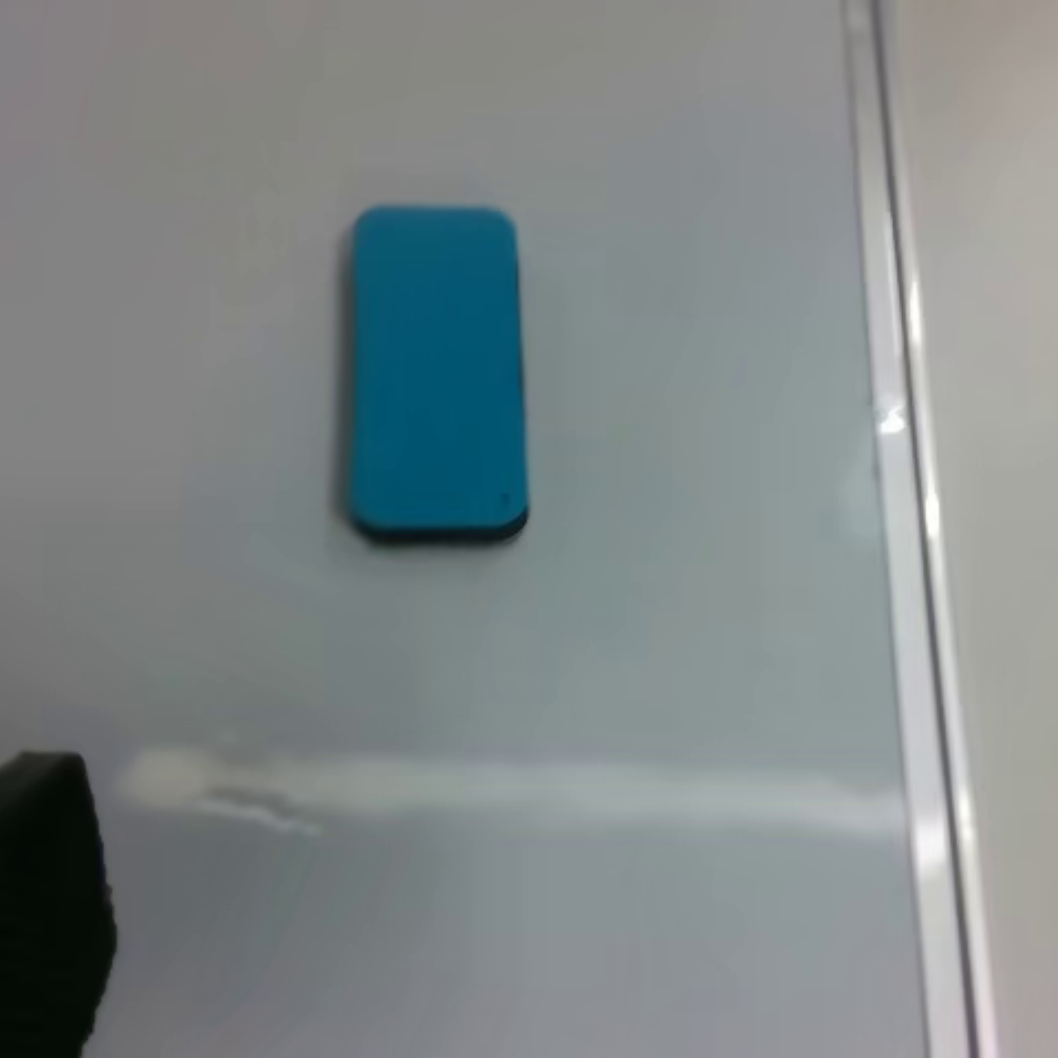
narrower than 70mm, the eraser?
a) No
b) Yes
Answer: b) Yes
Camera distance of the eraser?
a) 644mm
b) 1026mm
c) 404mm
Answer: c) 404mm
